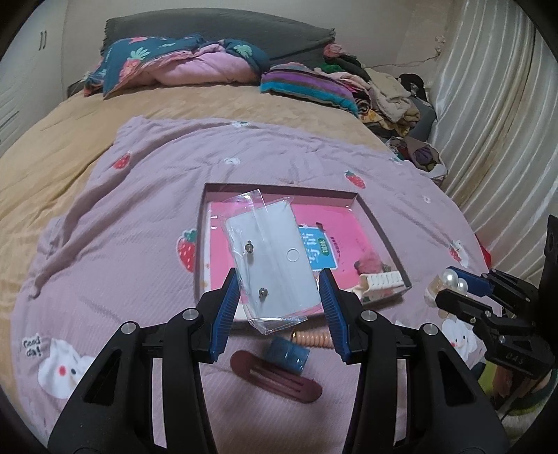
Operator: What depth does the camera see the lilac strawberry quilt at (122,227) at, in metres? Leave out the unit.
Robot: 0.269
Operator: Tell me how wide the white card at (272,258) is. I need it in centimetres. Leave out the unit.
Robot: 3.9
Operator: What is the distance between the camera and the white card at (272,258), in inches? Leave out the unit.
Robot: 4.6
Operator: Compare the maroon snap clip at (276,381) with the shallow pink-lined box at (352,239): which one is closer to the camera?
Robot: maroon snap clip
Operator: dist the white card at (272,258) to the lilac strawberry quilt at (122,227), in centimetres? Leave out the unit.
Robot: 28.3
